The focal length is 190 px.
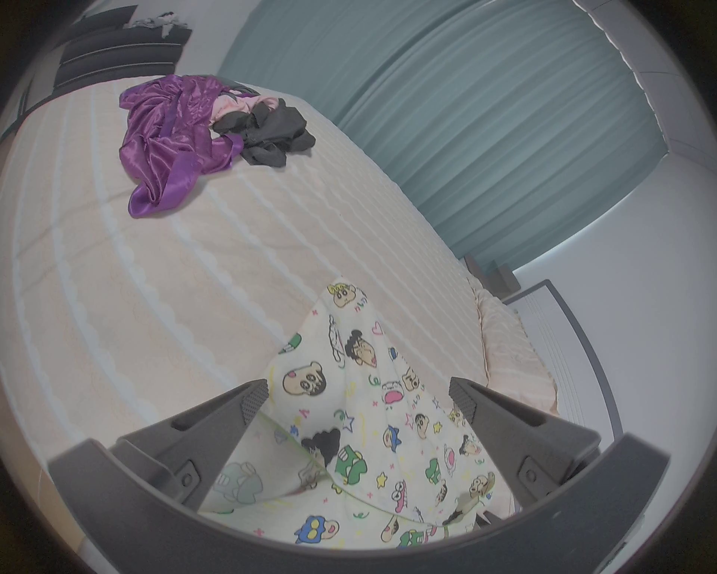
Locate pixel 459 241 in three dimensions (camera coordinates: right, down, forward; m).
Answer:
(0.794, -0.354, 1.378)

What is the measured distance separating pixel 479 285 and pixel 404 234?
2.172 feet

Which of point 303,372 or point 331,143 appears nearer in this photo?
point 303,372

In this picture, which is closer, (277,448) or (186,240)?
(277,448)

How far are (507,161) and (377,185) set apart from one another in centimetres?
99.8

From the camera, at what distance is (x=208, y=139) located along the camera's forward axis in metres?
0.243

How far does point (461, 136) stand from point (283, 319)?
1.458 metres

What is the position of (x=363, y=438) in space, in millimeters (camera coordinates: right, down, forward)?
(7, 193, 207)

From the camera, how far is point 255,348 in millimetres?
190

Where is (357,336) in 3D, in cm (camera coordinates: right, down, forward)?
(0.0, 7.4, 28.5)

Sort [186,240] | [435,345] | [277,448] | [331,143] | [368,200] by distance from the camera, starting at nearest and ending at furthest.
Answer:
[277,448] → [186,240] → [435,345] → [368,200] → [331,143]

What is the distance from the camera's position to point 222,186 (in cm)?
25.5

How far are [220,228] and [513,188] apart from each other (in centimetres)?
160.4

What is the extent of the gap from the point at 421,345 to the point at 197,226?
447 millimetres

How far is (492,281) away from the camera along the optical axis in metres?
1.346

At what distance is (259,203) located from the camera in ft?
0.958

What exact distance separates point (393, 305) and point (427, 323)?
0.131m

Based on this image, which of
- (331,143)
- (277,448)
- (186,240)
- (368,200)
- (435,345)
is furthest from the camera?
(331,143)

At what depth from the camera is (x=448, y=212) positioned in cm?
127.9

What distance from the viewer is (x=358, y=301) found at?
1.048 ft

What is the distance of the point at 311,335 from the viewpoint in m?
0.237

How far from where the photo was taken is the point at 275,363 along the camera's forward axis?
0.195 metres

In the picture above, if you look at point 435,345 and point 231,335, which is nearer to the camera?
point 231,335
